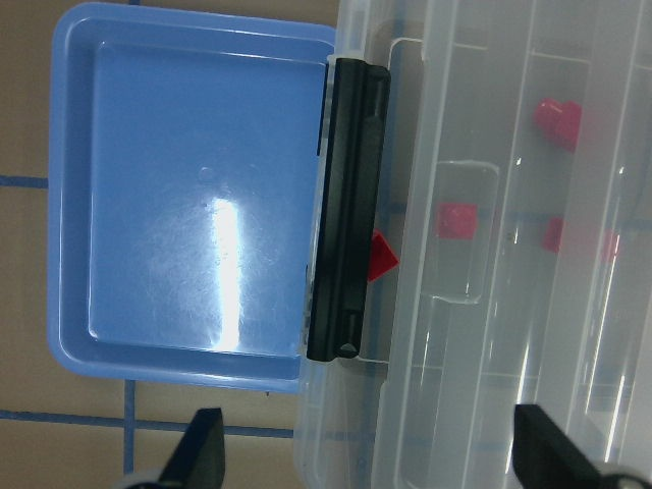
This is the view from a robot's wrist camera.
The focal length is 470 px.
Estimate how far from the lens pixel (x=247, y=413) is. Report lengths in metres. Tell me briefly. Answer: Pixel (x=247, y=413) is at a depth of 0.475 m.
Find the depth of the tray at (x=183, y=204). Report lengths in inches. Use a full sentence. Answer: The tray at (x=183, y=204) lies at roughly 17.6 in from the camera.
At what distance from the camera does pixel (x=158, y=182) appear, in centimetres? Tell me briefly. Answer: Looking through the camera, pixel (x=158, y=182) is about 44.5 cm away.
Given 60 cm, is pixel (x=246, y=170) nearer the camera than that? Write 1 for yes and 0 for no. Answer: 1
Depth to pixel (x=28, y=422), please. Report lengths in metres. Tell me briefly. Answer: Along the camera's viewing axis, pixel (x=28, y=422) is 0.478 m out.
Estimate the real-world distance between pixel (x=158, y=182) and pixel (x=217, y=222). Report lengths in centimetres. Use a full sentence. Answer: A straight line from pixel (x=158, y=182) to pixel (x=217, y=222) would be 6.6 cm long.
